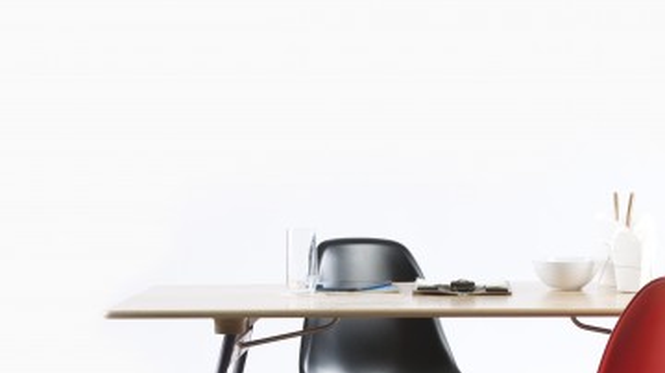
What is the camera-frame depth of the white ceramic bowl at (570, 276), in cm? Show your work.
Opposite edges: (534, 269), (597, 269)
Actual size across the view ≈ 16.0 cm
Size in the image = 597 − 534 = 63 px
Focal length ≈ 1540 px
Distance = focal length × actual size ÷ size in the image = 1540 × 16.0 ÷ 63 = 391.1 cm
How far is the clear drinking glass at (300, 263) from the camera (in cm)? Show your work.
Opposite edges: (301, 227), (299, 291)
Actual size across the view ≈ 16.3 cm
Size in the image = √((301 − 299)² + (291 − 227)²) = 64 px
Distance = focal length × actual size ÷ size in the image = 1540 × 16.3 ÷ 64 = 392.2 cm
